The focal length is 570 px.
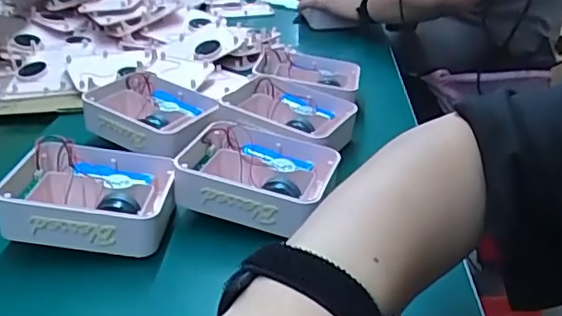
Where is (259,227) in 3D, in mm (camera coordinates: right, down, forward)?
(-18, 56, 467)

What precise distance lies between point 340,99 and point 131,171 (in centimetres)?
24.0

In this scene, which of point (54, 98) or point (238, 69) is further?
point (238, 69)

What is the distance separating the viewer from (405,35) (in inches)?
36.31

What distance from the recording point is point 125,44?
89.8cm

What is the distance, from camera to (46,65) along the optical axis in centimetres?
80.6

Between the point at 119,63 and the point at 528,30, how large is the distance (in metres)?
0.618

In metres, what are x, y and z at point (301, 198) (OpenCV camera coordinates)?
(0.016, 0.031, 0.449)

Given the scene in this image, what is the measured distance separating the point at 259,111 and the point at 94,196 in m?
0.190

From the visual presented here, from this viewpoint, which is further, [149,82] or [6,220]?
[149,82]

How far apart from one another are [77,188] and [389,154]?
0.272 meters

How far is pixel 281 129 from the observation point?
21.94 inches

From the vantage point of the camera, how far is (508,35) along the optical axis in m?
0.874

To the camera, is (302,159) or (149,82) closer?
(302,159)

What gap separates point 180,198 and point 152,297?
0.083 meters

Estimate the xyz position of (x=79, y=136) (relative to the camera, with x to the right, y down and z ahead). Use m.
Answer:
(-0.248, -0.027, 0.704)

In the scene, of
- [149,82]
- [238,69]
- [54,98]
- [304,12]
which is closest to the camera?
[149,82]

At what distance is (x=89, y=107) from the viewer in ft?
1.988

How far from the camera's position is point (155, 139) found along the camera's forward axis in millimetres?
569

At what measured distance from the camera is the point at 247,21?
1.090m

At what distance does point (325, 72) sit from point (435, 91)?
1.130 ft

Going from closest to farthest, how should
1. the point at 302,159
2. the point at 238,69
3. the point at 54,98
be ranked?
the point at 302,159 → the point at 54,98 → the point at 238,69

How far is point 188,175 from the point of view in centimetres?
46.8
